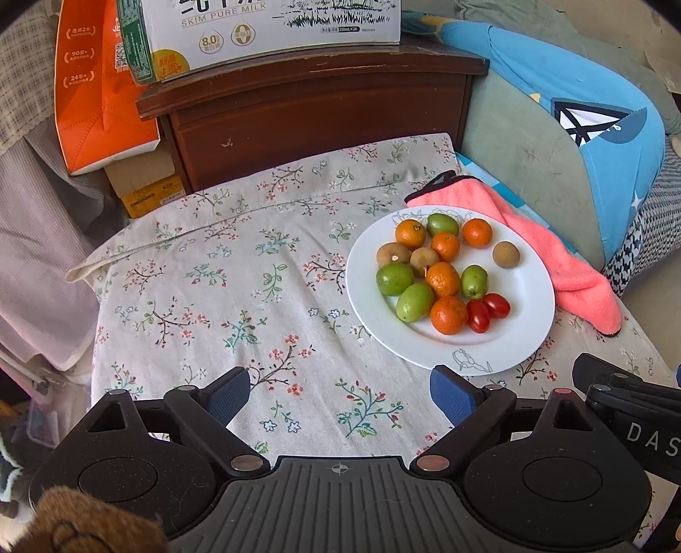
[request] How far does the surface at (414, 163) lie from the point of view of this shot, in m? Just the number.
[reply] 0.431
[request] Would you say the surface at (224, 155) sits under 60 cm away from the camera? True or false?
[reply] true
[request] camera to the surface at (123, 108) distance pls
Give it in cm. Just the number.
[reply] 32.2
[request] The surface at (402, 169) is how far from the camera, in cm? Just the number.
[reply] 41.8
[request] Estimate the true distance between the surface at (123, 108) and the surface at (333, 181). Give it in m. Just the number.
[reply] 0.340
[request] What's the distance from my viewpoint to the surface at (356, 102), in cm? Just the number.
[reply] 36.9
